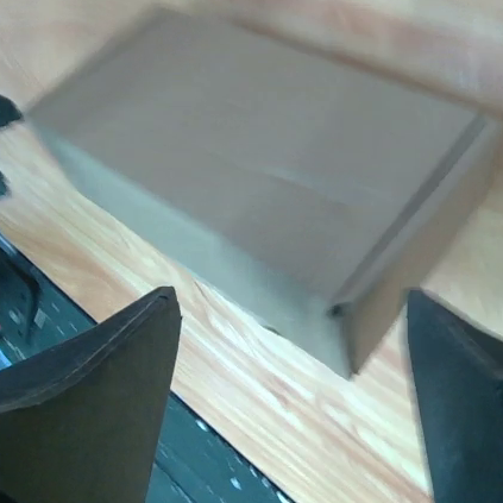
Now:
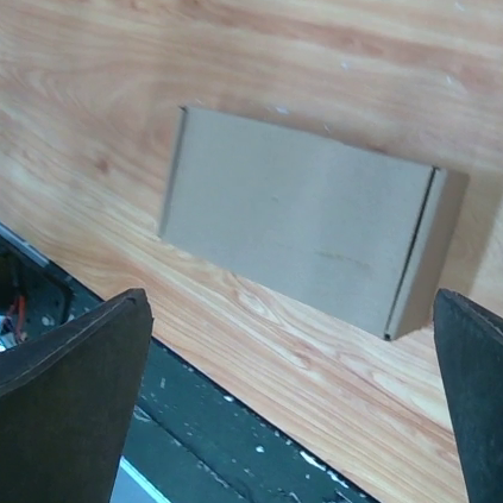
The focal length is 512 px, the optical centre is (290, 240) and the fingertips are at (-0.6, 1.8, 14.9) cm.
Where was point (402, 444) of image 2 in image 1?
out of view
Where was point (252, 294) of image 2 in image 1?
[224, 318]
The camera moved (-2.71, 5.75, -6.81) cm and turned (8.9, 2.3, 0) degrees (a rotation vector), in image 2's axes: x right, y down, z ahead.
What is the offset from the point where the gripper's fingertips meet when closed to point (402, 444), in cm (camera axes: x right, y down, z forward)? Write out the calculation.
Match in image 1: out of view, so can't triangulate
Depth ≈ 31.3 cm
Right of the camera = (x - centre x) · depth / focal length = (402 - 290) · 31.3 / 512 = 6.8 cm
Down from the camera = (y - centre y) · depth / focal length = (444 - 240) · 31.3 / 512 = 12.5 cm
Offset = (right, down, depth) - fingertips = (6.8, 12.5, 31.3) - (-0.6, 1.8, 14.9) = (7.4, 10.7, 16.4) cm
Between the fingers? no
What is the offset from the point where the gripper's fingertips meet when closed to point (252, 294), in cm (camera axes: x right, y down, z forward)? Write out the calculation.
Match in image 1: (224, 318)
Lens distortion: small
Corrected for the turn = (224, 318) rotated by (-8.9, -2.3, 0) degrees = (200, 403)
Shift in y = 403 - 294 = 109 px
Pixels from centre = 403 - 240 = 163 px
Depth = (focal length · move down - pixels from centre · move ahead) / shift = (512 · 5.75 - 163 · (-6.81)) / 109 = (2944 - (-1110.03)) / 109 = 4054.03 / 109 = 37.2 cm
Right of the camera = (x - centre x) · depth / focal length = (252 - 290) · 37.2 / 512 = -2.8 cm
Down from the camera = (y - centre y) · depth / focal length = (294 - 240) · 37.2 / 512 = 3.9 cm
Offset = (right, down, depth) - fingertips = (-2.8, 3.9, 37.2) - (-0.6, 1.8, 14.9) = (-2.2, 2.1, 22.3) cm
Between the fingers? no
